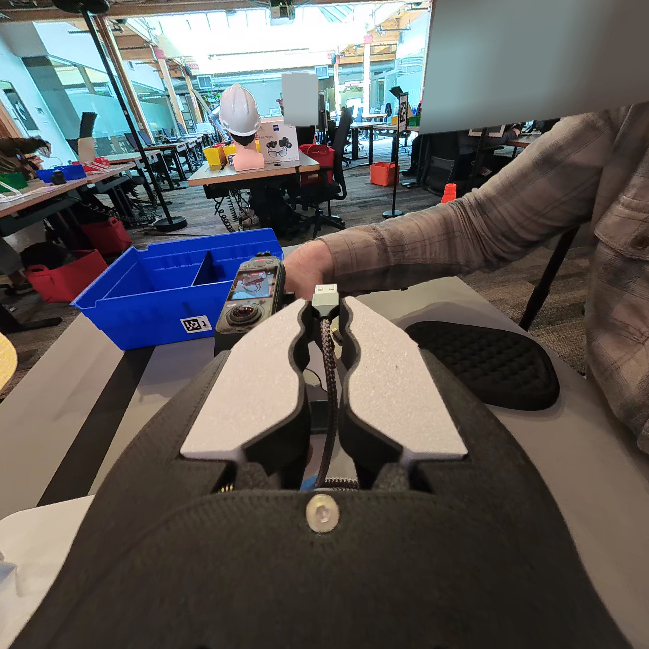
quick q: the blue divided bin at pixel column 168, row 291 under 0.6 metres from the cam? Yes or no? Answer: Yes
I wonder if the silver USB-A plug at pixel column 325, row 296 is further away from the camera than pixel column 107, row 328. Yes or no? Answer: No
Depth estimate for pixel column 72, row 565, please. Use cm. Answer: 4.6 centimetres
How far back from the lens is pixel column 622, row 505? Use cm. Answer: 23.2 centimetres
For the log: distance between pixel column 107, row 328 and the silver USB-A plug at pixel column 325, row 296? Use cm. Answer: 42.0 centimetres
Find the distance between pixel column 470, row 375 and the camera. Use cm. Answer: 32.9 centimetres
